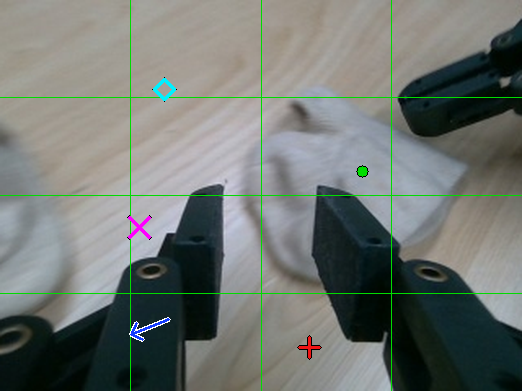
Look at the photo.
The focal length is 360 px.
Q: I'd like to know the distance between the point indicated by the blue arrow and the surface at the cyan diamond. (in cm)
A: 18
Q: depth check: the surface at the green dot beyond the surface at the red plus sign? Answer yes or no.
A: yes
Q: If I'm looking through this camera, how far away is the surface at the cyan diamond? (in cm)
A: 21
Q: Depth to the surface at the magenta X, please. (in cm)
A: 15
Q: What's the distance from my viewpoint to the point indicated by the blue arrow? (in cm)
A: 5
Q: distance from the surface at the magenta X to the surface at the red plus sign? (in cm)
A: 9
